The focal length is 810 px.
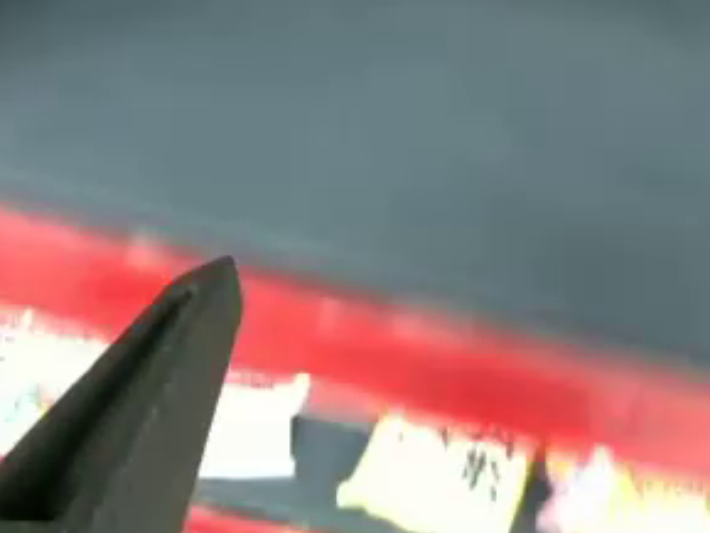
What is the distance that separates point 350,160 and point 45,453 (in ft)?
0.593

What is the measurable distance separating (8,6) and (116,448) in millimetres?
245

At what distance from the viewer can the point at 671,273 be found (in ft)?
0.773

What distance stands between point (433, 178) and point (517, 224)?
0.030m

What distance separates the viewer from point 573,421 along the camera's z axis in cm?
22.7

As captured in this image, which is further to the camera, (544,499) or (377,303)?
(544,499)

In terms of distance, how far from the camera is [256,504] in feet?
2.003

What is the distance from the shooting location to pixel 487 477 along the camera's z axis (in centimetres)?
59.6

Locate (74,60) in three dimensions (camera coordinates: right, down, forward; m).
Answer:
(-0.087, -0.065, 0.281)

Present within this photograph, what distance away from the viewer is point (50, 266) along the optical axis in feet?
0.808

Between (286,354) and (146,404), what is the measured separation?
14.2cm

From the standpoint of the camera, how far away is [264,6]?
0.296 meters

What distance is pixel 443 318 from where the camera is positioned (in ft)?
0.748

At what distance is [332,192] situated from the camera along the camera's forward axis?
0.252m

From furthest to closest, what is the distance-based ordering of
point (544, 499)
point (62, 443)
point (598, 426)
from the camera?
point (544, 499)
point (598, 426)
point (62, 443)

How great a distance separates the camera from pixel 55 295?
0.821 ft

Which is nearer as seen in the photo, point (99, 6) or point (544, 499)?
point (99, 6)

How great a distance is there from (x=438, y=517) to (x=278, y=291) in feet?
1.319

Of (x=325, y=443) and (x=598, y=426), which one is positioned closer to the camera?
(x=598, y=426)

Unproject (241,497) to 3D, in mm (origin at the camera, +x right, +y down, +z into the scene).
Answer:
(-81, 172, 613)

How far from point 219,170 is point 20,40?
84 mm

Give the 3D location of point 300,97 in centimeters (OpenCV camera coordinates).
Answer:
(-1.6, -5.5, 27.3)

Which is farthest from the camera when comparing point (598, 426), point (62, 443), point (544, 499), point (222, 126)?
point (544, 499)
